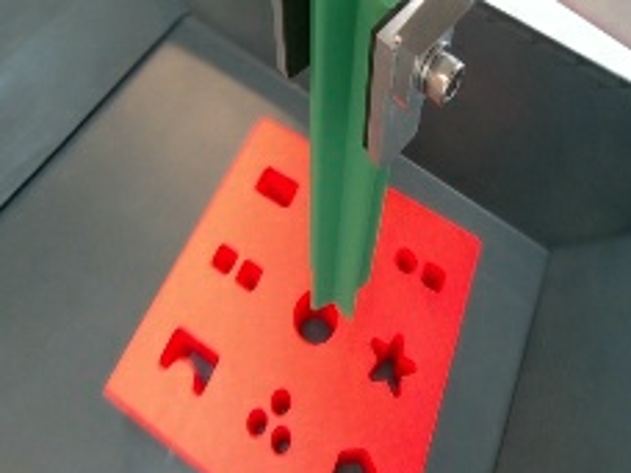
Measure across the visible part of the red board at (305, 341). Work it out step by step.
True span ≈ 22.6 cm
Edge pixels: (175, 268), (435, 415)
Apparent span = √((435 − 175)² + (415 − 268)²) = 299 px
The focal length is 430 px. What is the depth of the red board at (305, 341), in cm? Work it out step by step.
Distance from the camera = focal length × true span ÷ apparent span = 430 × 22.6 ÷ 299 = 32.5 cm
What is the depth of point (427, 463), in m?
0.353
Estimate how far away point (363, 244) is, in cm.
19.4
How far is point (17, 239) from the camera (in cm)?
42.2
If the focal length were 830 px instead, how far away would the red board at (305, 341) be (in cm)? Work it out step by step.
Distance from the camera = focal length × true span ÷ apparent span = 830 × 22.6 ÷ 299 = 62.7 cm
